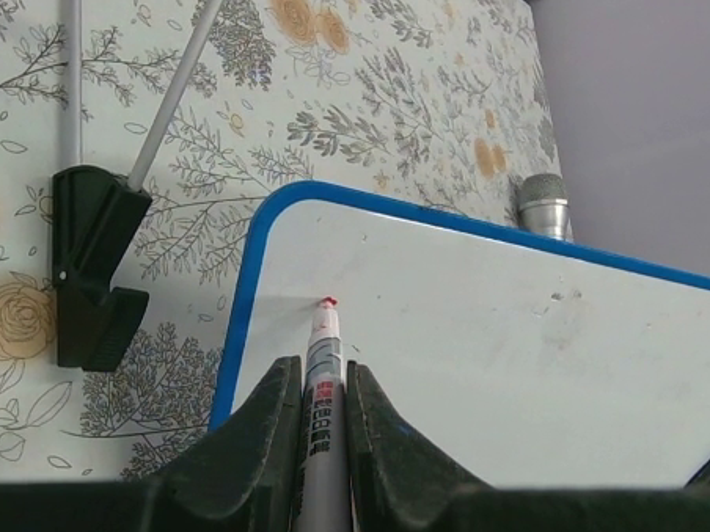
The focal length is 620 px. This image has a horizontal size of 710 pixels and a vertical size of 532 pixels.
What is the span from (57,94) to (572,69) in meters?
0.74

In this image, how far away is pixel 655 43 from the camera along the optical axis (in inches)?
30.17

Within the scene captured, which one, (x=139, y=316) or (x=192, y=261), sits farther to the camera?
(x=192, y=261)

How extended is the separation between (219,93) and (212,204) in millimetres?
59

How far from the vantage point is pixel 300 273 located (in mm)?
197

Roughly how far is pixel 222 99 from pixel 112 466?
179 millimetres

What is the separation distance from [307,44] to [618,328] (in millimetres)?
240

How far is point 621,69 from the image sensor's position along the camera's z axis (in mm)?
790

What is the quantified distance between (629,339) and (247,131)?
8.10 inches

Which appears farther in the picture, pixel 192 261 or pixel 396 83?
pixel 396 83

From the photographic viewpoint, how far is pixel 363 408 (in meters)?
0.11

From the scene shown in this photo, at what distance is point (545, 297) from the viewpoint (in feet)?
0.79

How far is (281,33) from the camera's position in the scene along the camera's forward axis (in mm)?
357

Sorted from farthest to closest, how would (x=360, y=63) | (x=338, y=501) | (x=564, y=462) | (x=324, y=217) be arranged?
(x=360, y=63)
(x=564, y=462)
(x=324, y=217)
(x=338, y=501)

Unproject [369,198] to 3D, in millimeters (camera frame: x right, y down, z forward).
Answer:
(5, -21, 200)

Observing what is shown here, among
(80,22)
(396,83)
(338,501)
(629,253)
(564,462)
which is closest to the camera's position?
(338,501)

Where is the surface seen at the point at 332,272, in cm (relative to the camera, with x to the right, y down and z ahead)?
(-0.8, 0.2, 20.1)

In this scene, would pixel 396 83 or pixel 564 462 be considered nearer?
pixel 564 462

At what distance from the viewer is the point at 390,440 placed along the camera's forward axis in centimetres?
9.3

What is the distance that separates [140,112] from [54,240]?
0.08 m

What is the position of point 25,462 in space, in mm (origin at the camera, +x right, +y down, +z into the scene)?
(-108, 64, 194)

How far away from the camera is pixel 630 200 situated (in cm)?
78.3

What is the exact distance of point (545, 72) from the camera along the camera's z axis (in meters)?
0.84
